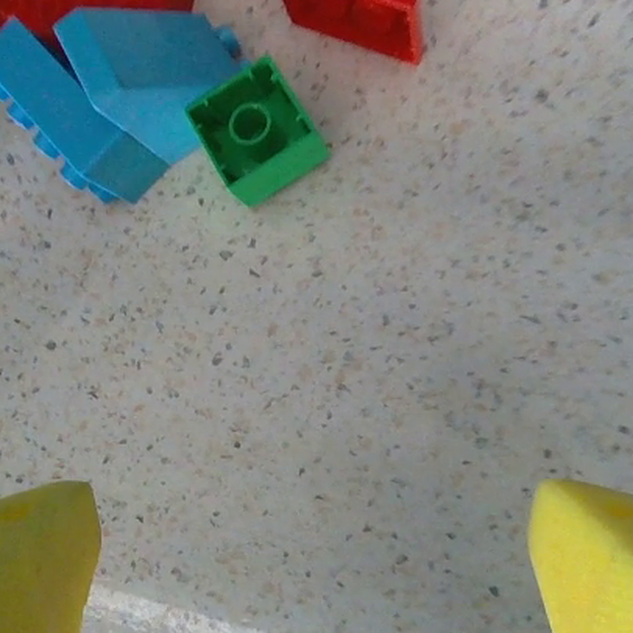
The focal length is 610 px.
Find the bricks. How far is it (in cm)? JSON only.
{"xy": [137, 84], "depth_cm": 17.1}
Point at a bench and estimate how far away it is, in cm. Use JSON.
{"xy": [504, 297], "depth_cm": 17.9}
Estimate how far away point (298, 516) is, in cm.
18.3
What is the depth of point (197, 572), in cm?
18.8
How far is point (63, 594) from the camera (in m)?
0.082
